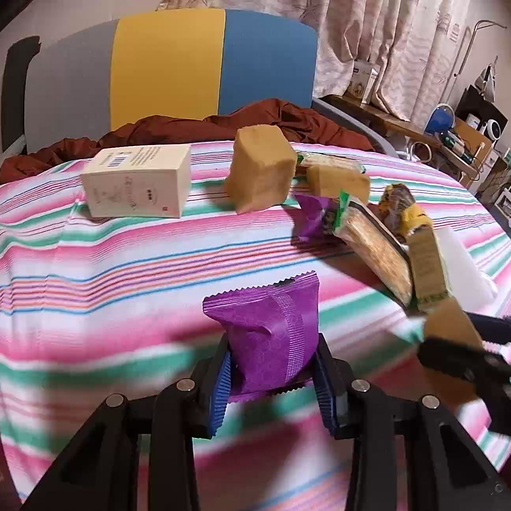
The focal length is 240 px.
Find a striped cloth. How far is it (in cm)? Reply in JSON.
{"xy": [97, 304], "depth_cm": 14.0}
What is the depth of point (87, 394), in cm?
10.0
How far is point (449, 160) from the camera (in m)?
1.229
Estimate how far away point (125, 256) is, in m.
0.167
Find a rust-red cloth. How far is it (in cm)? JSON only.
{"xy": [300, 125], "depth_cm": 51.5}
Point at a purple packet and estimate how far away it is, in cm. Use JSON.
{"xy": [269, 323], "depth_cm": 9.3}
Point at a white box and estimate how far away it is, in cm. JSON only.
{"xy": [138, 180], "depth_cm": 16.4}
